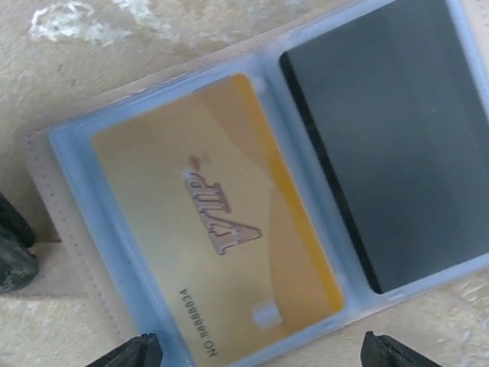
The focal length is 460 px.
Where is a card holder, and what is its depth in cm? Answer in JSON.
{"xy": [283, 185], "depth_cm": 15.2}
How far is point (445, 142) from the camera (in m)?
0.154
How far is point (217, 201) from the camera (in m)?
0.150
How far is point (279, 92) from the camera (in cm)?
15.1
